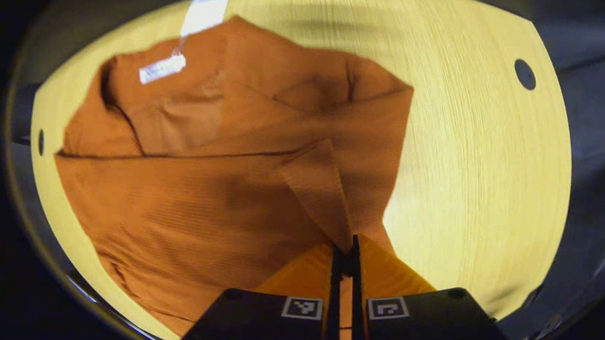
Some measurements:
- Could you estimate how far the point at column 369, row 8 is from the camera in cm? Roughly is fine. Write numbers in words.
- Sixteen centimetres
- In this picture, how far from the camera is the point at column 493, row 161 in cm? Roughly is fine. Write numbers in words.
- Eighteen centimetres
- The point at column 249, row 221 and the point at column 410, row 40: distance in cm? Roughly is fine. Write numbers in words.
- Twenty-four centimetres
